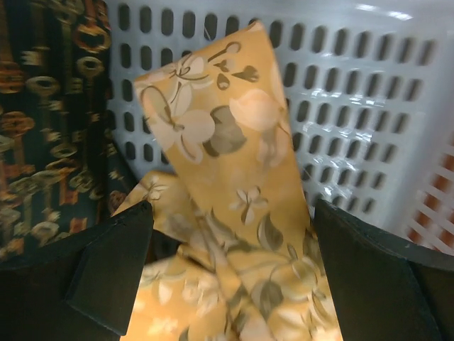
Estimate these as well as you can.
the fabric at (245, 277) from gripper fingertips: 1.4 inches
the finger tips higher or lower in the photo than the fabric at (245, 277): higher
